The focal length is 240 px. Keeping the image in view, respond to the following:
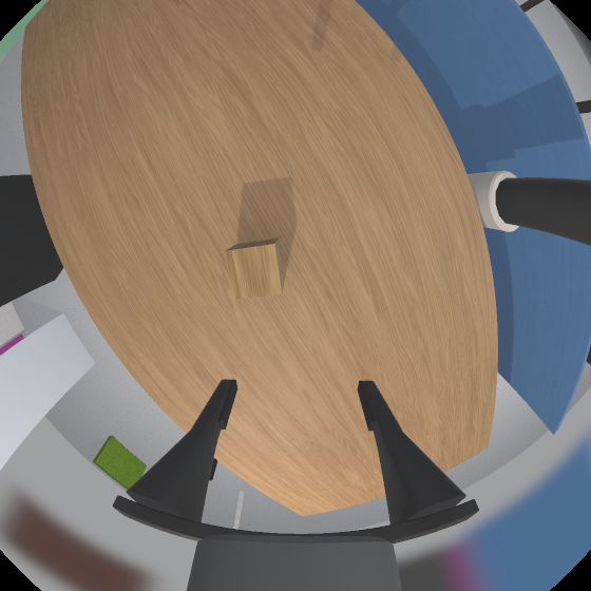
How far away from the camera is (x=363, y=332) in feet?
1.052

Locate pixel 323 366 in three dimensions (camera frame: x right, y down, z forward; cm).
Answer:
(4.1, 10.3, 34.0)

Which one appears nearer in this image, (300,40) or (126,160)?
(300,40)

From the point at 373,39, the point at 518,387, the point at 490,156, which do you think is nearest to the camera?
the point at 373,39

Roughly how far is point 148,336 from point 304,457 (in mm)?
381

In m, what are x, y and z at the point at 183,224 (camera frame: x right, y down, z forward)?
(-0.141, -0.089, 0.273)

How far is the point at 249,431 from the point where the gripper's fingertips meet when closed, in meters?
0.350

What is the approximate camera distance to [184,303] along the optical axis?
1.014 ft

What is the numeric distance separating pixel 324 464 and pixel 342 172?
1.781 feet

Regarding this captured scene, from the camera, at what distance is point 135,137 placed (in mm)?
228

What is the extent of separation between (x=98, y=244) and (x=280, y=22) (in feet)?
1.351

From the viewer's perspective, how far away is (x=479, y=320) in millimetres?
314

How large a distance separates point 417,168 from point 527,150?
0.286m

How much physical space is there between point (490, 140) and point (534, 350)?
0.545 m

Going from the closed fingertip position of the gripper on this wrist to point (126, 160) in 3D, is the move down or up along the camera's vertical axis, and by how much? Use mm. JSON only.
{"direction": "up", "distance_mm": 233}

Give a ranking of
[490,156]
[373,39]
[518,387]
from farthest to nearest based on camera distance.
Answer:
1. [518,387]
2. [490,156]
3. [373,39]

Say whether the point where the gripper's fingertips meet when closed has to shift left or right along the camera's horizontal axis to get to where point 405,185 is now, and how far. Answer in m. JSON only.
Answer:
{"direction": "right", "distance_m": 0.133}

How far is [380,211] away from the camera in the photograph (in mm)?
265

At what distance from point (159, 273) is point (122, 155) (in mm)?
182

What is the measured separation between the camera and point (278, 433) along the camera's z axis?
0.396 meters

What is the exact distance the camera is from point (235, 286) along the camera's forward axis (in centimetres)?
24.6

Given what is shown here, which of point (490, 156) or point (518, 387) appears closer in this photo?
point (490, 156)

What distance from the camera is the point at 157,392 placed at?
371mm

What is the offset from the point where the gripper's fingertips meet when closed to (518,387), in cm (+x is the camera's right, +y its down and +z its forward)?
(75.3, 26.4, 40.6)

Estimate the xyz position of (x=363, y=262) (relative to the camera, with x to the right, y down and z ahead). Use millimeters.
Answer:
(83, -41, 287)

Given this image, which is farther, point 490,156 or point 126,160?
point 490,156

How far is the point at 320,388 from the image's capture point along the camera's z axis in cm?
35.5
